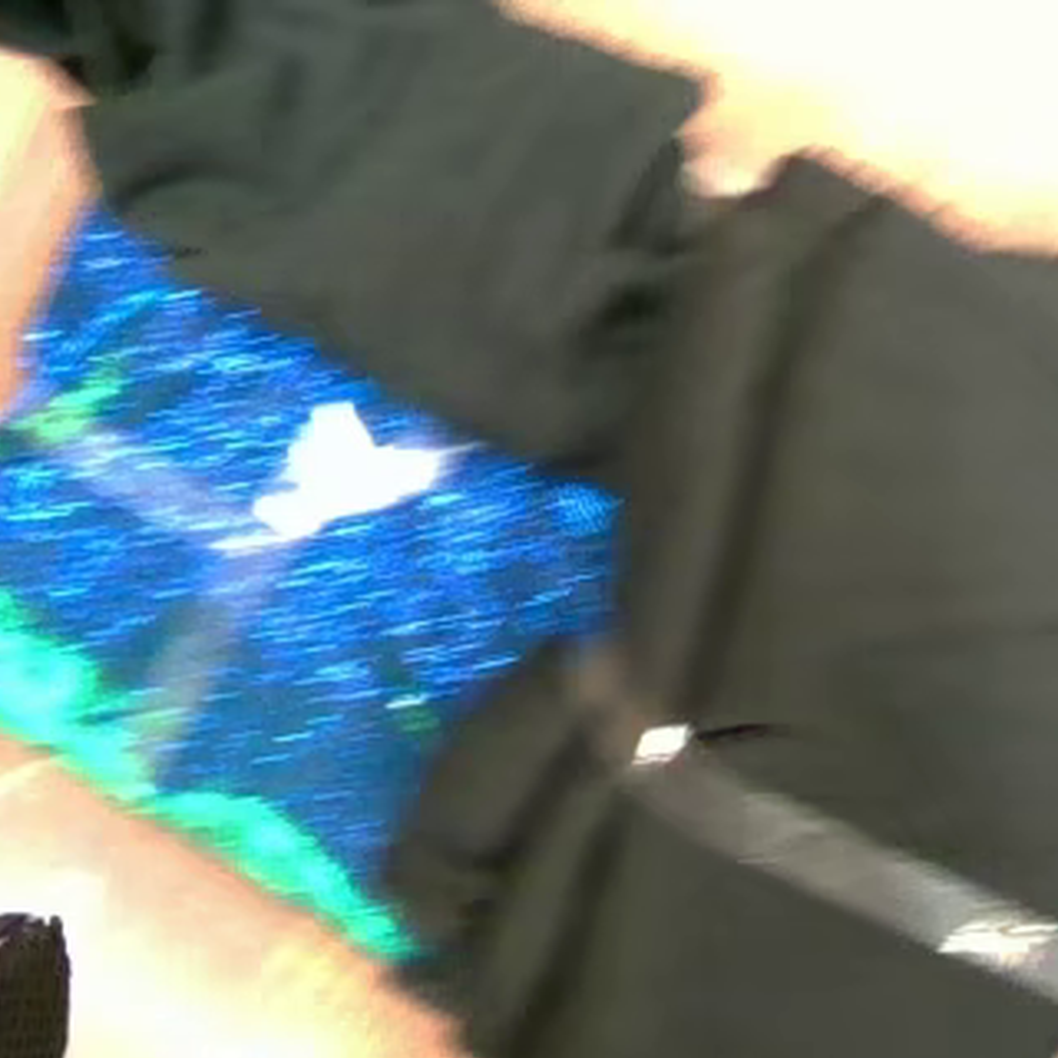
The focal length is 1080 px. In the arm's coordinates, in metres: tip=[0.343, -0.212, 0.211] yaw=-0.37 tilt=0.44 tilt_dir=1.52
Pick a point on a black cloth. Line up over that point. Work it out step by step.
Black cloth: pixel (1036, 533)
Going straight down, the gripper lands at: (675, 724)
Offset right in the image ~ 0.077 m
Offset up in the image ~ 0.043 m
Image right, in the arm's axes = (cos(yaw), sin(yaw)) = (cos(-0.37), sin(-0.37)) = (0.932, -0.362)
Image up, in the arm's axes = (-sin(yaw), cos(yaw)) = (0.362, 0.932)
Move = offset right * image right + offset up * image up = 0.077 * (0.932, -0.362) + 0.043 * (0.362, 0.932) = (0.087, 0.012) m
New position = tip + move = (0.343, -0.212) + (0.087, 0.012) = (0.430, -0.200) m
Length of the move = sqrt(0.087**2 + 0.012**2) = 0.088 m
Lined up to begin with (within 0.02 m)? 0.088 >= 0.02, so no
